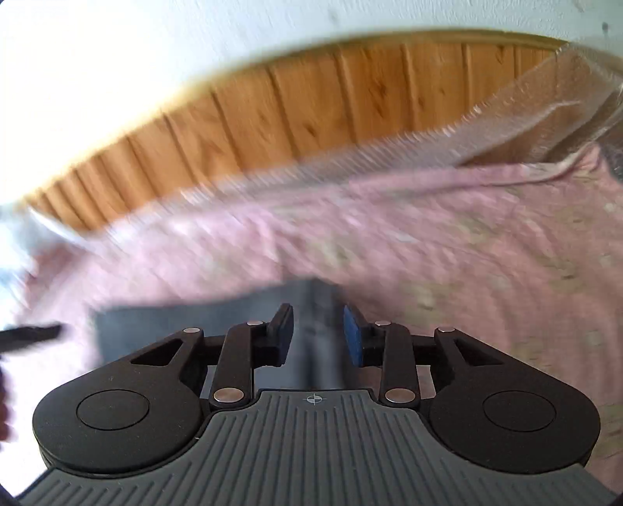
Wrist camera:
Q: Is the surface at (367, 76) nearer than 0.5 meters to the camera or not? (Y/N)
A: Y
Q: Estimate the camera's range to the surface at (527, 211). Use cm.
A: 27.9 centimeters
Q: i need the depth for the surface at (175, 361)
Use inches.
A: 2.7 inches
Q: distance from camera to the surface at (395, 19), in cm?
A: 25.9 centimeters
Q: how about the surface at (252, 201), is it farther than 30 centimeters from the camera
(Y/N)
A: Y
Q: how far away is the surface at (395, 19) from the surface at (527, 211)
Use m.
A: 0.283 meters
